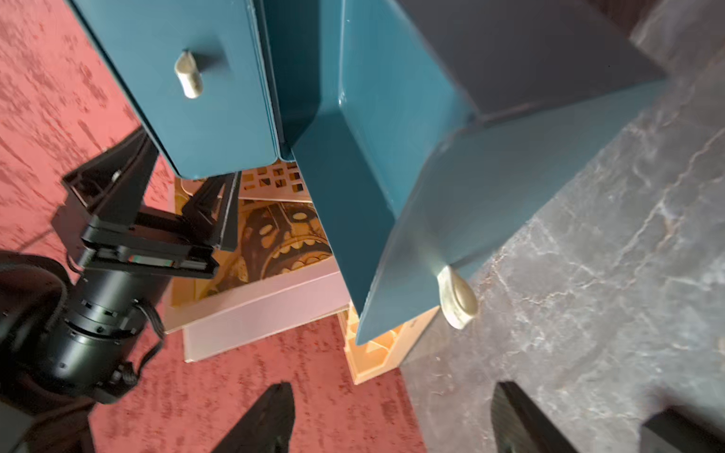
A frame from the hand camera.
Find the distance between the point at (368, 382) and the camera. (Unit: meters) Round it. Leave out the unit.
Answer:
0.70
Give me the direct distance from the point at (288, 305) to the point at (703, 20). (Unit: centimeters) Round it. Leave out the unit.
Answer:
41
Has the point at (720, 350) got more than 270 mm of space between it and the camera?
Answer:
nope
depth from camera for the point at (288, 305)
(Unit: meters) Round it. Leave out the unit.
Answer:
0.41
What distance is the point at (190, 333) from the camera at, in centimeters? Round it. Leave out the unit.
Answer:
40
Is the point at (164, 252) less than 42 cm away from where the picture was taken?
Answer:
yep
